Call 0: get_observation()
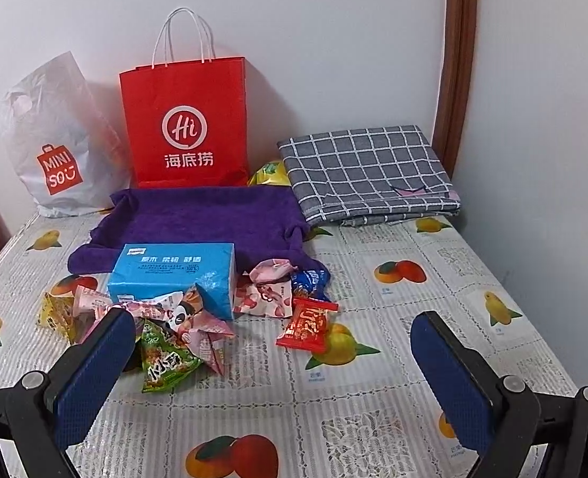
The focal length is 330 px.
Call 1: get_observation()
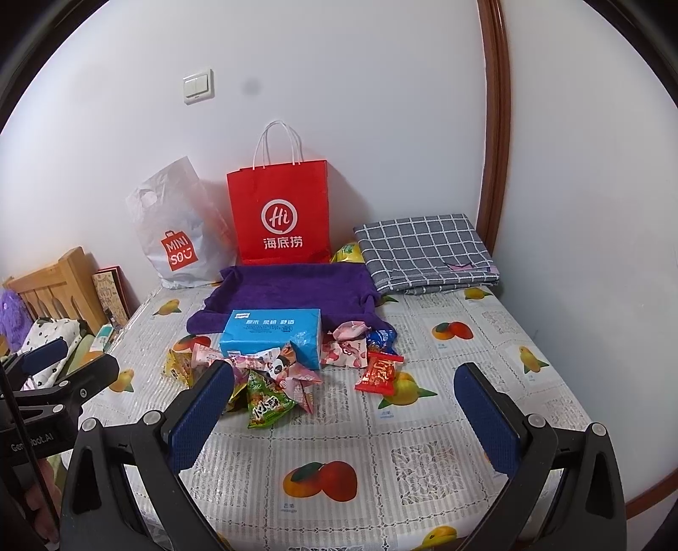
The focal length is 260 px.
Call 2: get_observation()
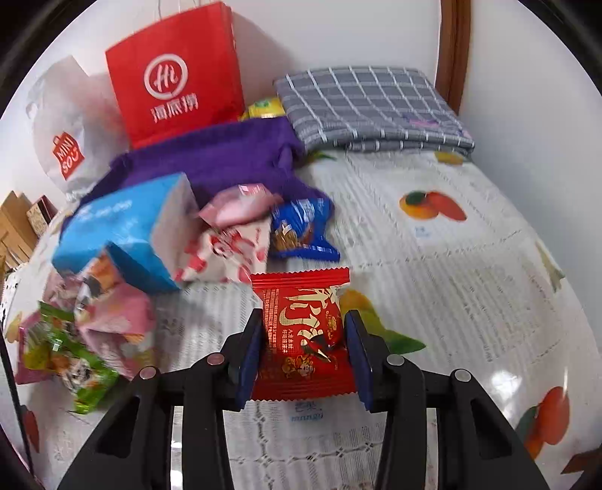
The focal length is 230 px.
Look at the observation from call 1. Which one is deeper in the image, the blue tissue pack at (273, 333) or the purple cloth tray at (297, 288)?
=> The purple cloth tray
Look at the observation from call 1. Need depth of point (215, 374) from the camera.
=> 9.1 centimetres
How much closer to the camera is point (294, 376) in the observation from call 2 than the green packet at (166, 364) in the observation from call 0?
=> 20.0 centimetres
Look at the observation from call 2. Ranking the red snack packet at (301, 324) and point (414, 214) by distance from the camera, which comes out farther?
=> Point (414, 214)
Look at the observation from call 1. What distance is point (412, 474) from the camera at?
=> 23.6 centimetres
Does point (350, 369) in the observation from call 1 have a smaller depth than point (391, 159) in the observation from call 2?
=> No
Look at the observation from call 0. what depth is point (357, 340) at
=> 37.0 centimetres
